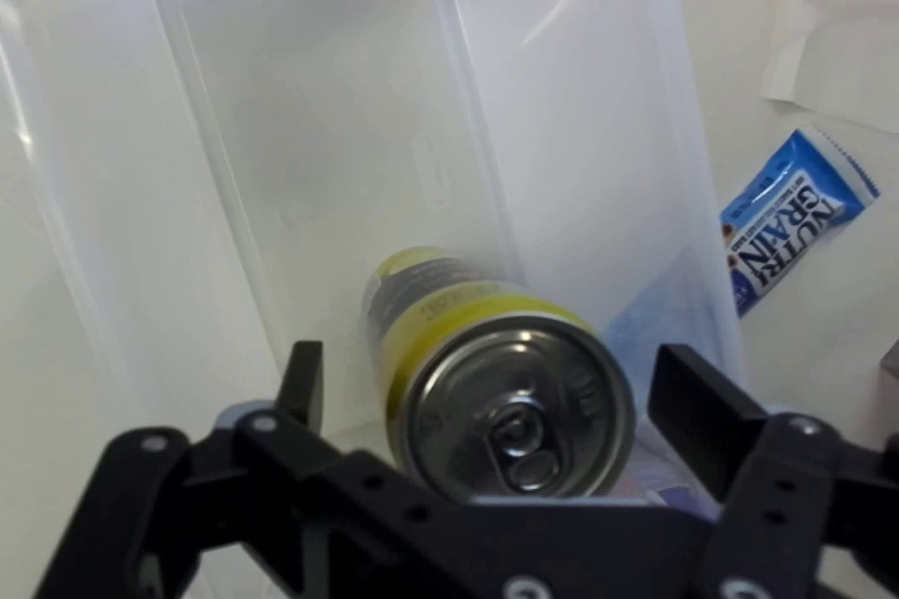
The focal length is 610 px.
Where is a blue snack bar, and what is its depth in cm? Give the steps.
Location: (812, 190)
Endpoints: (726, 260), (848, 154)
Span in pixels = sqrt((848 - 726)^2 + (260 - 154)^2) = 162 px
True span ≈ 7.3 cm
Distance from the camera = focal length * true span / span in pixels = 610 * 7.3 / 162 = 27.5 cm
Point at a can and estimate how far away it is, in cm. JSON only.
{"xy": [501, 377], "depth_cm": 14.9}
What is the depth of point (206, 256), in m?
0.276
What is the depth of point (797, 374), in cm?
30.1
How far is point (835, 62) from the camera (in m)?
0.276
